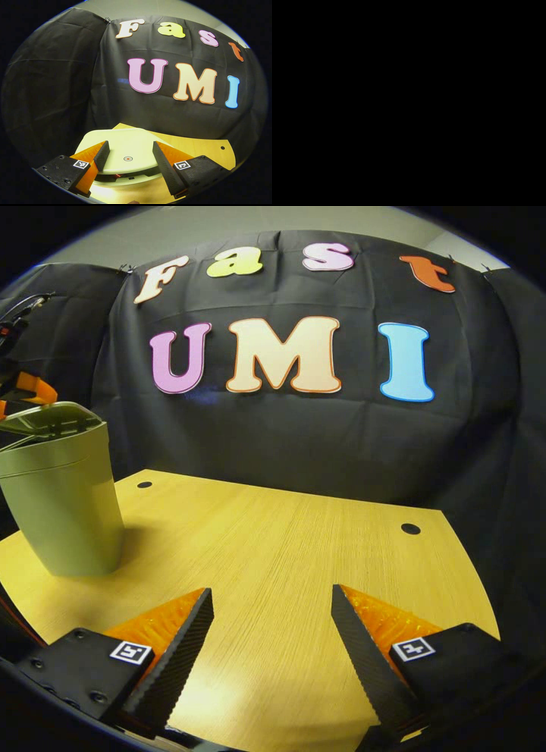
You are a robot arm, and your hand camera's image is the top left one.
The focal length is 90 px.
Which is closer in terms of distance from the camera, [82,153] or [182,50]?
[82,153]

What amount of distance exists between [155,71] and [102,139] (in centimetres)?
54.5

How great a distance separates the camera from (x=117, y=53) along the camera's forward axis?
63.2 centimetres

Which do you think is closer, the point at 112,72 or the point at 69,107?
the point at 69,107

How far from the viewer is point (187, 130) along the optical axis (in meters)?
0.592

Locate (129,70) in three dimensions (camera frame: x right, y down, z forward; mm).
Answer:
(-48, -267, 628)

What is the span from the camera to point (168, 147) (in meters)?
0.114

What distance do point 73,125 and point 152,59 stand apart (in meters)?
0.858

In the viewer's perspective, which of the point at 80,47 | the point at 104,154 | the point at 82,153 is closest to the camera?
the point at 82,153

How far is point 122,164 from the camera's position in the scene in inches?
4.12

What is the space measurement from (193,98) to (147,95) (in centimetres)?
33.1

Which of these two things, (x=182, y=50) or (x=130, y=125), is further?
(x=130, y=125)

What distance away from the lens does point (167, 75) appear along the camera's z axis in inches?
21.46

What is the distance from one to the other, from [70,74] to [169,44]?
751 millimetres

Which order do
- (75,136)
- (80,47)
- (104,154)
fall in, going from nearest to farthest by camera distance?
1. (104,154)
2. (80,47)
3. (75,136)

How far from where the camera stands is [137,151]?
0.138 m

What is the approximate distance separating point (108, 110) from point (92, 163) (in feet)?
2.430

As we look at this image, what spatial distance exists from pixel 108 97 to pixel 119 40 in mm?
578

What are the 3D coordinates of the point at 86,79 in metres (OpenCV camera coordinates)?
(-0.430, -0.232, 0.680)

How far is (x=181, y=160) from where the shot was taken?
0.074m

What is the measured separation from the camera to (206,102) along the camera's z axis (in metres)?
0.487

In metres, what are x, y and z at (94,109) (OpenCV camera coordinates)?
(-0.424, 0.091, 0.852)

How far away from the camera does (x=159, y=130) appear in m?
0.658
